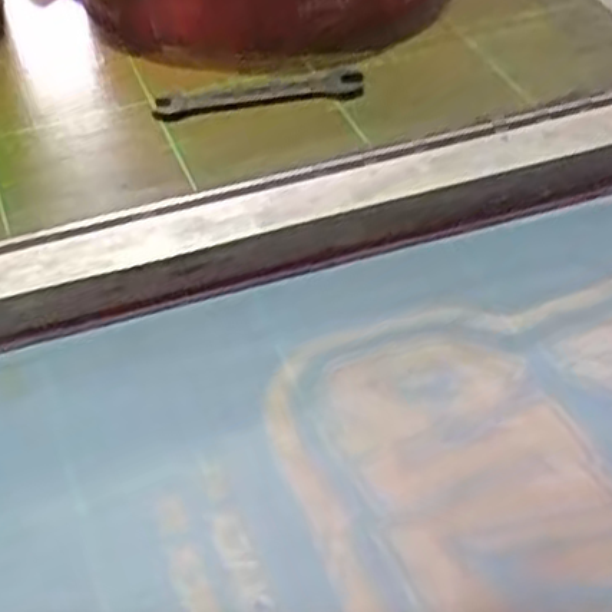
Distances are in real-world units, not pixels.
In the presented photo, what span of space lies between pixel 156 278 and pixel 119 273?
1.8 cm

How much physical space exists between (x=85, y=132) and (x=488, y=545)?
1.145 ft

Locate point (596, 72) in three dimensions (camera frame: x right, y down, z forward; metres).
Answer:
(0.171, -0.137, 0.613)

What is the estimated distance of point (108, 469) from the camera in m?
0.398

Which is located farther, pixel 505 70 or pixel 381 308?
pixel 505 70

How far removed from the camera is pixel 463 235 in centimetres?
50.0

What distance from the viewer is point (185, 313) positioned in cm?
46.3

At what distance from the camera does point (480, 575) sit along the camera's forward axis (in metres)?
0.364

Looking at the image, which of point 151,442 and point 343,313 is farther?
point 343,313

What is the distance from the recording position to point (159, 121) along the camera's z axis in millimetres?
586

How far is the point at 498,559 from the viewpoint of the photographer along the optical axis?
0.369m

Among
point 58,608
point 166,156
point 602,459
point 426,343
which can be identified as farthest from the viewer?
point 166,156

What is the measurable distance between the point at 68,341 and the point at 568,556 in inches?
9.15

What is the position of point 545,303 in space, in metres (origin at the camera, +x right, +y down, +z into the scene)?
(0.107, -0.001, 0.463)

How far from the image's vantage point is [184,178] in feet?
1.814

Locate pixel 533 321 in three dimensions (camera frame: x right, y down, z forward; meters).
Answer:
(0.101, 0.007, 0.456)

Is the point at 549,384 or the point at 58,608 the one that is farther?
the point at 549,384

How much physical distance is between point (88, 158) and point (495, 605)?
34.4cm

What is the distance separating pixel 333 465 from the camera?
39.8cm

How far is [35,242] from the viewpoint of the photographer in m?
0.466

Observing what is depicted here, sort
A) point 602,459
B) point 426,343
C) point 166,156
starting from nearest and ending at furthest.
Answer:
point 602,459 < point 426,343 < point 166,156

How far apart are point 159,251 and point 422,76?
0.239m

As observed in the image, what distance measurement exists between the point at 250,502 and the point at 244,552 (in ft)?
0.069
